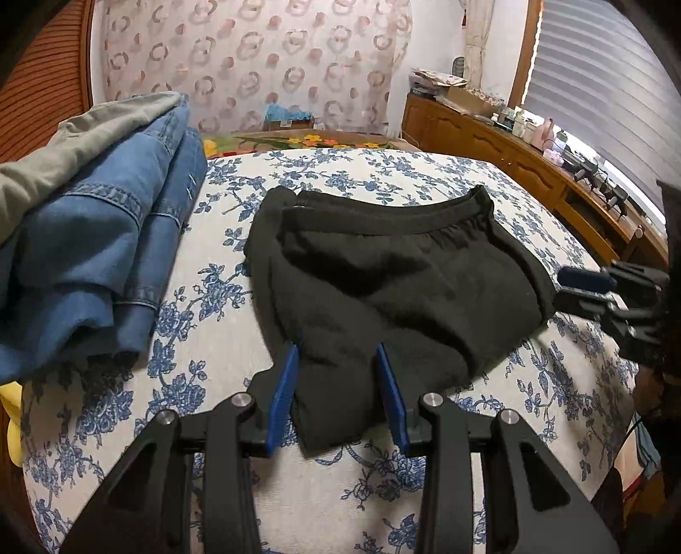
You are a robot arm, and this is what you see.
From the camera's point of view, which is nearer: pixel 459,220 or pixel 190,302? Pixel 190,302
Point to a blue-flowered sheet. 204,341
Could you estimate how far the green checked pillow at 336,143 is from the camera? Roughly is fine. No green checked pillow visible
